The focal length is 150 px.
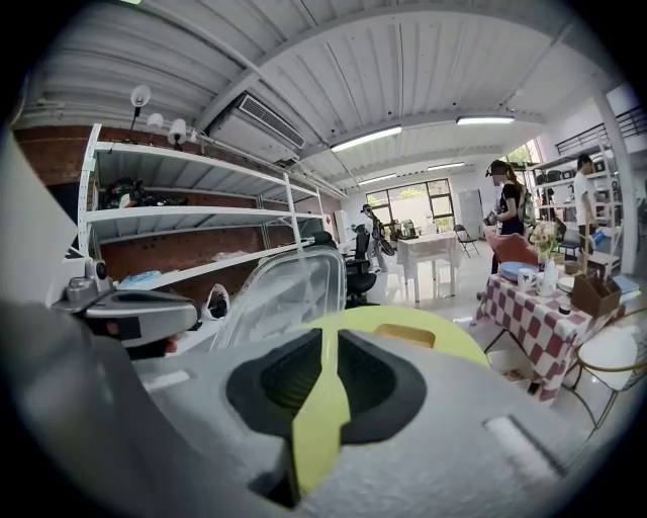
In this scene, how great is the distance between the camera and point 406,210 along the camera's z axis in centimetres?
520.8

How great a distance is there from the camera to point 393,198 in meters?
5.26

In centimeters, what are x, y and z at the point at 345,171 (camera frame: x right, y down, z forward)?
(59.3, -269.0, 458.0)

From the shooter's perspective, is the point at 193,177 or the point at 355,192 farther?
the point at 355,192

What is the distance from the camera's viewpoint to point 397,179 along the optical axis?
5.02 meters

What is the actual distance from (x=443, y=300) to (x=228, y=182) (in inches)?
119.73

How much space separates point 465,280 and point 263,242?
11.156ft

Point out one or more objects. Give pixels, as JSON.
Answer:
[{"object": "clear plastic tray", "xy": [278, 294]}]

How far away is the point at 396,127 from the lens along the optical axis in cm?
190.2

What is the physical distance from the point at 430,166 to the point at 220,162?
5.55 meters

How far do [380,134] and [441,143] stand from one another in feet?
8.09

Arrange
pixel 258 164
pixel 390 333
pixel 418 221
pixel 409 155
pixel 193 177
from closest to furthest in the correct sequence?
1. pixel 390 333
2. pixel 193 177
3. pixel 258 164
4. pixel 409 155
5. pixel 418 221

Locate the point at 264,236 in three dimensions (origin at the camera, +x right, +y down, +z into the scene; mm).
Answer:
(-973, -287, 2275)

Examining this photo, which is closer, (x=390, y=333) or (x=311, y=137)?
(x=390, y=333)

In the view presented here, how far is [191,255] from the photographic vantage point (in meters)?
1.33

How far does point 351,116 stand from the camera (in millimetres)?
2062

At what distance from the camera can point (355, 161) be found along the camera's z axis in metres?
3.95

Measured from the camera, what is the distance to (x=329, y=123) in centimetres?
219.3
